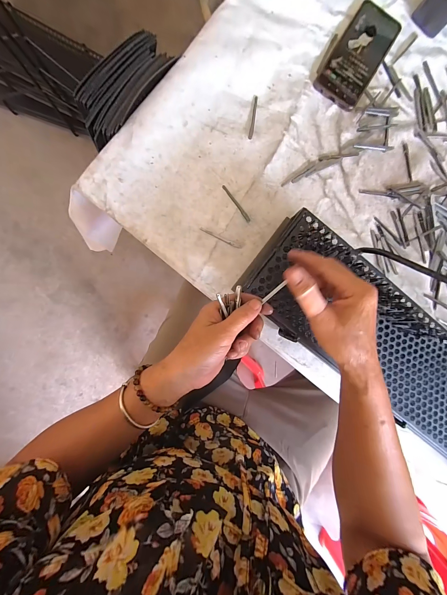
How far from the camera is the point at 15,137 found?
36.52 inches

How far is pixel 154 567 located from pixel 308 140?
0.509 meters

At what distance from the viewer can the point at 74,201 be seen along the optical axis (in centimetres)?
40.1

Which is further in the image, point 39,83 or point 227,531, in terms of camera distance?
point 39,83

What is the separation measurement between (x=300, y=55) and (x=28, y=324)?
109.1cm

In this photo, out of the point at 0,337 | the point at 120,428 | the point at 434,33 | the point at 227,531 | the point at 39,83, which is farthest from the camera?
the point at 0,337

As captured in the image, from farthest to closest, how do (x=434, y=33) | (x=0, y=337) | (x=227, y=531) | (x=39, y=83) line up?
(x=0, y=337), (x=39, y=83), (x=434, y=33), (x=227, y=531)

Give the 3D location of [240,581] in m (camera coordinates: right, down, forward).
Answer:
(0.013, 0.215, 0.186)

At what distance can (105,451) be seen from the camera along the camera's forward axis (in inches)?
10.62

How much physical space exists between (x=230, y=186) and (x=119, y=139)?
170mm

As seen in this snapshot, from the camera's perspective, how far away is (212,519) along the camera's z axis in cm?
18.7

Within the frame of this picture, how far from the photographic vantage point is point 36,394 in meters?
0.912

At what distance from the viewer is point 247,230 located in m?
0.380

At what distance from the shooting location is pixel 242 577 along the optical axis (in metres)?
0.188

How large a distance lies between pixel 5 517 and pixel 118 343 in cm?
79.9

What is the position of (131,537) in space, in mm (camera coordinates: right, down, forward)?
(-56, 146, 150)

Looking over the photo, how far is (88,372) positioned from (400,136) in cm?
112.7

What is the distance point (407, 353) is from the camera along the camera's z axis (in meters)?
0.353

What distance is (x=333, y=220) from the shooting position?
400 millimetres

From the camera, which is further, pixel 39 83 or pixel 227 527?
pixel 39 83

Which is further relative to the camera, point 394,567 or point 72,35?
point 72,35

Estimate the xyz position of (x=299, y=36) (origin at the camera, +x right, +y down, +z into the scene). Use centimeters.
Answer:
(12.0, -41.3, 38.9)

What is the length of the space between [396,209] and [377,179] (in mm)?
59
